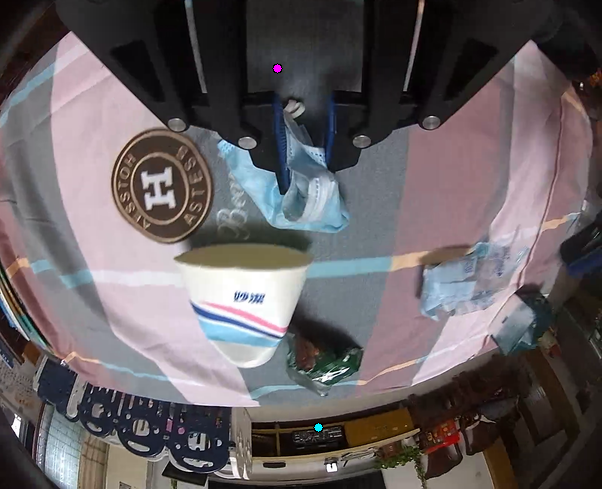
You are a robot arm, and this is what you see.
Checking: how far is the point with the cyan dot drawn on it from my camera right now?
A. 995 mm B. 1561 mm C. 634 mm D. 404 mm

B

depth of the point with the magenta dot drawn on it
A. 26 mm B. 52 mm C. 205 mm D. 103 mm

D

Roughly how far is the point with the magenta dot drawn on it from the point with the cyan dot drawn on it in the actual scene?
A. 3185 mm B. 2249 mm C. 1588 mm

B

